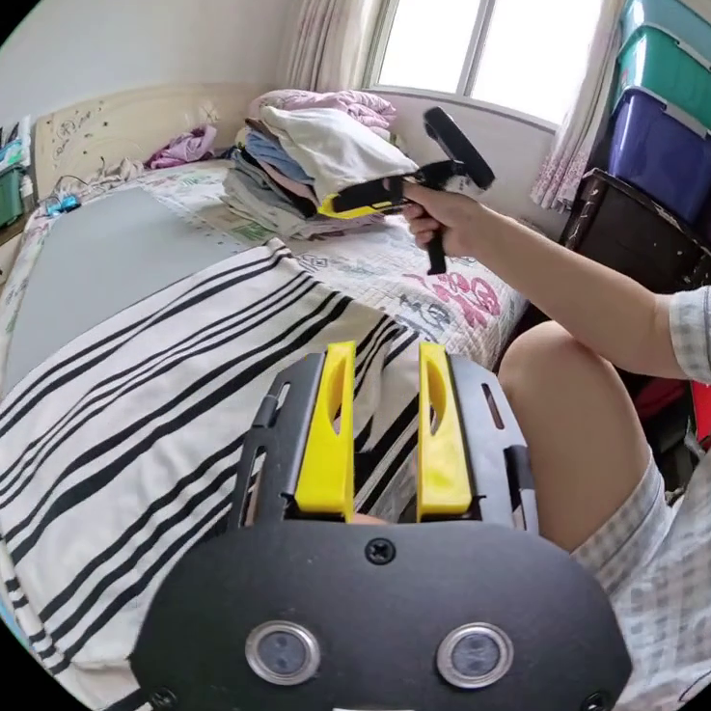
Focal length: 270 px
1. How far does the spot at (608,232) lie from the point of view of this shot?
72.2 cm.
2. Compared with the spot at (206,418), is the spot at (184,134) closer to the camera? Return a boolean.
false
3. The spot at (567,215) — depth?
127.8 cm.
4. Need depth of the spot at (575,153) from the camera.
Estimated at 94.5 cm.
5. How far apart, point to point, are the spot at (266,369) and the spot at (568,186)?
It's about 178.8 cm.
